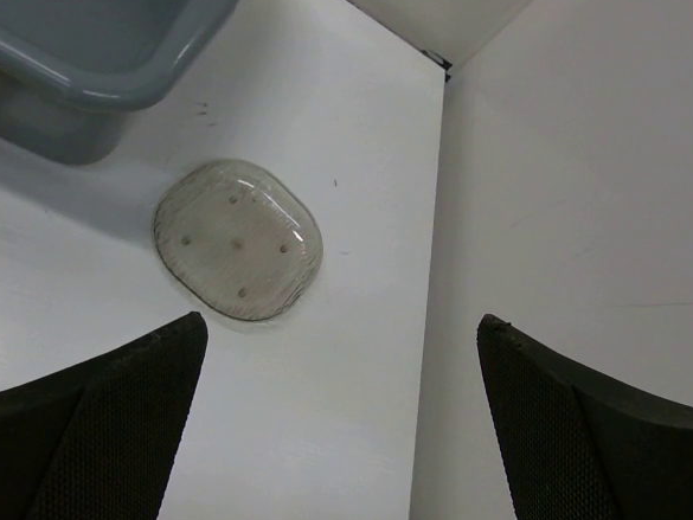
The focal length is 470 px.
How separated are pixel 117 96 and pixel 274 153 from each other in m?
0.223

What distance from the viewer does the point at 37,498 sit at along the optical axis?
7.3cm

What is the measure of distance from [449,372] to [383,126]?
31.1cm

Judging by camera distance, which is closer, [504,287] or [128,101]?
[128,101]

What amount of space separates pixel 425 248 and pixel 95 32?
0.390 meters

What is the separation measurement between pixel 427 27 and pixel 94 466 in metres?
0.730

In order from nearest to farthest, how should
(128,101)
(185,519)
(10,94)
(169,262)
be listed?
(128,101), (10,94), (185,519), (169,262)

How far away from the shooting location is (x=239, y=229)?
0.428 m

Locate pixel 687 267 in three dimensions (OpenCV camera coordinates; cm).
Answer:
(23.5, 0.5, 31.1)

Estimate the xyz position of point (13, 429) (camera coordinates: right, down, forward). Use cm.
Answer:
(-4.8, 2.5, 6.8)

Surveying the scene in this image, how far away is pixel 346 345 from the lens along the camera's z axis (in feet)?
1.458

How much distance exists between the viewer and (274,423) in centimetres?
38.4

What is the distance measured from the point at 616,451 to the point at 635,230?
0.348 metres

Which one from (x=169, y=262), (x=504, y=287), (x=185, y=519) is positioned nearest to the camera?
(x=185, y=519)

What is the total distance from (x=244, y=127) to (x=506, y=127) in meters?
0.309

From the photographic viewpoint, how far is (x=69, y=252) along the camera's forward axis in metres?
0.349

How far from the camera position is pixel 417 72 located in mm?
659

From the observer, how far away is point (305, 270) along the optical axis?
1.471 ft

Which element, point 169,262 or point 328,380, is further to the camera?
point 328,380

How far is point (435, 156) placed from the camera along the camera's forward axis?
2.022 feet

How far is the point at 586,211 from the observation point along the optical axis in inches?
15.90

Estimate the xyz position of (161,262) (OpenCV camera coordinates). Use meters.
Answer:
(-0.151, 0.002, 0.382)

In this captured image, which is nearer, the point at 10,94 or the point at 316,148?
the point at 10,94
